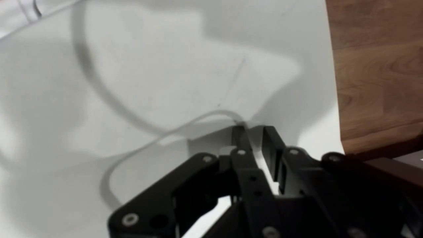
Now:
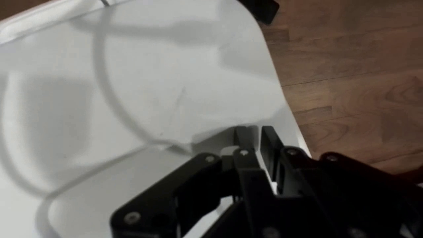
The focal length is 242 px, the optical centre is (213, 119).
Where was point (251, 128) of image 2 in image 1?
moved
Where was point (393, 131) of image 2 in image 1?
[394, 102]
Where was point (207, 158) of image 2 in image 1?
on the gripper
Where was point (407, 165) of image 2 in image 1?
[405, 134]
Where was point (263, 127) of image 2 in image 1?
moved
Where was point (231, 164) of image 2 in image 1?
on the gripper
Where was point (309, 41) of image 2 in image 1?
hidden
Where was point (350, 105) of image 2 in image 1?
[355, 75]
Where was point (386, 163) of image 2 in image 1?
[385, 133]
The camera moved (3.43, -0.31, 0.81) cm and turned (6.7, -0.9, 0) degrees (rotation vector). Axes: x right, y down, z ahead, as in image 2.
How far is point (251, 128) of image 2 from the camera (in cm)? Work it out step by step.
Same point in image 1: it moved, so can't triangulate
Depth by eye ≈ 16.6 cm
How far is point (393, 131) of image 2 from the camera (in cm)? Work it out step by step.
Same point in image 1: (394, 102)
Lens distortion: small
Without the rotation = (394, 102) rotated by (-6.7, 0.9, 0) degrees = (400, 130)
Parallax in x = 400 − 393 = 7 px, too small to triangulate
Depth by eye ≈ 97.3 cm
